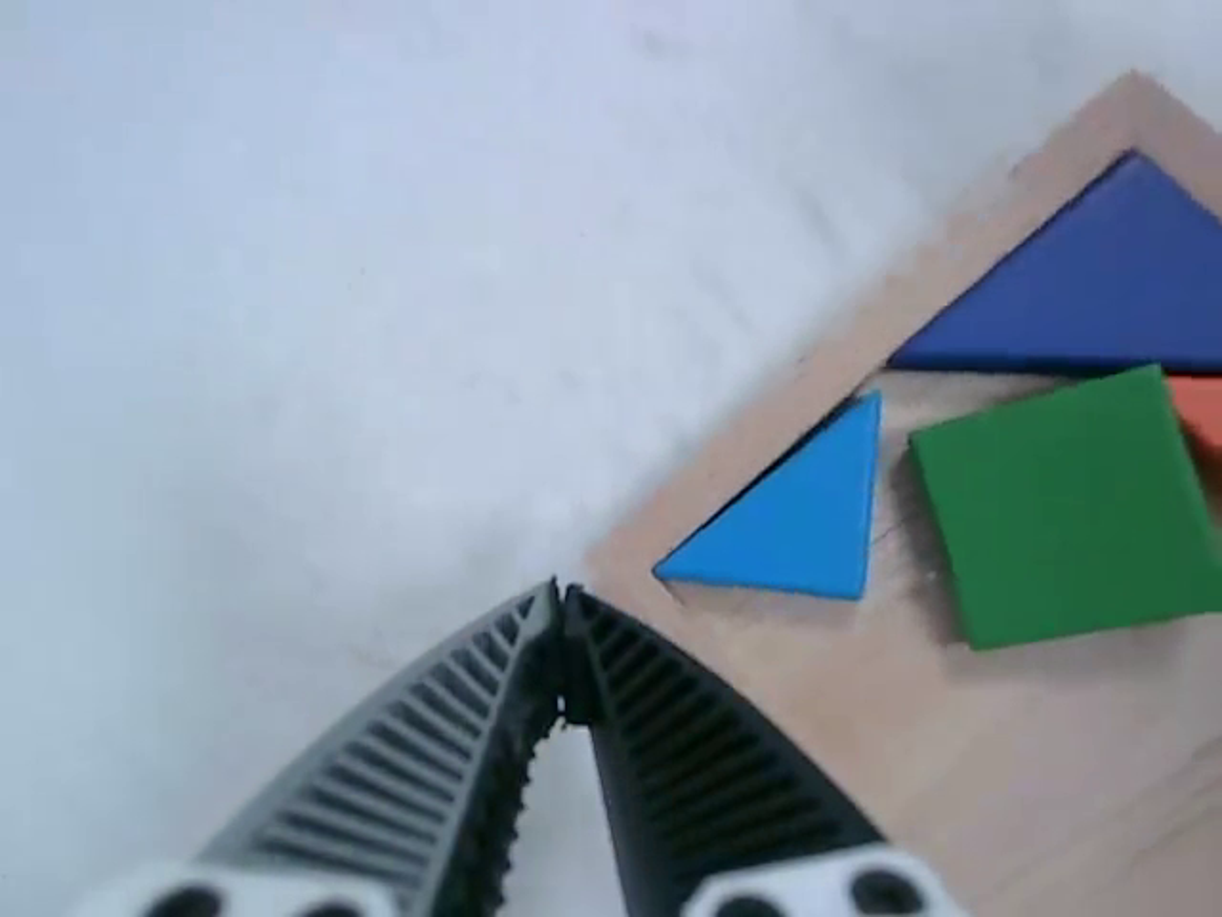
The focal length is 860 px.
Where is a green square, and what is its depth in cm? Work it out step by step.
Location: (1072, 514)
Opposite edges: (1037, 398), (1102, 627)
Size in pixels = sqrt((1102 - 1037)^2 + (627 - 398)^2) = 238 px
Physical size ≈ 3.3 cm
Depth = focal length * physical size / size in pixels = 860 * 3.3 / 238 = 11.9 cm
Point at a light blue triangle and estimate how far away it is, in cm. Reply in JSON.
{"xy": [795, 533], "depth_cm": 13.5}
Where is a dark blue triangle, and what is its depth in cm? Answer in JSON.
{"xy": [1114, 287], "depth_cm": 12.7}
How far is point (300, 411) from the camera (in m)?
0.170
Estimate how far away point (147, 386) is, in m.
0.180
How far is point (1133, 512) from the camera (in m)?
0.120
